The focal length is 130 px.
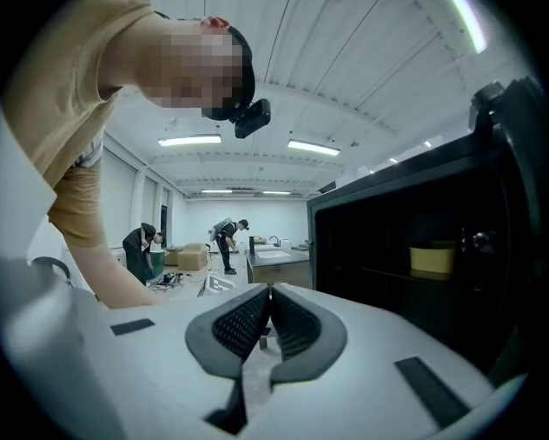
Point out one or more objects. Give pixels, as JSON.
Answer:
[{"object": "yellow container", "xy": [433, 258]}]

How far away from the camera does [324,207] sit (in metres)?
0.274

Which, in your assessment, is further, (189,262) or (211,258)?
(211,258)

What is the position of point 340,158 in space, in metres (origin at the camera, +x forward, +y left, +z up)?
(3.318, -1.883, 1.754)

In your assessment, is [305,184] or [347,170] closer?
[347,170]

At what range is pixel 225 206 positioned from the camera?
5.155 metres

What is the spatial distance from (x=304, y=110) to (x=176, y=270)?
15.147 feet

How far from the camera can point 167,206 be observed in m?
4.047

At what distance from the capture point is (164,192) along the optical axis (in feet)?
12.761

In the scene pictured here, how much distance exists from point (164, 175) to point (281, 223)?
4591 mm

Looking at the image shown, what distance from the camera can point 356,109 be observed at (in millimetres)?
1606

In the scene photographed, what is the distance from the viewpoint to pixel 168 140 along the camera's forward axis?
5.607 ft

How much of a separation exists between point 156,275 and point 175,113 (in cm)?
336.2

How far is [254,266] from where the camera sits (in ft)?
2.856

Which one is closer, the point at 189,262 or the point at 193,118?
the point at 193,118

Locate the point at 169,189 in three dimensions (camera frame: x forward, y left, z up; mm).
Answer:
(3941, 3807, 1116)

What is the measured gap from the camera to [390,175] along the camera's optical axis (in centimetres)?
13.4

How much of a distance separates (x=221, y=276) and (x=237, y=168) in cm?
309.2
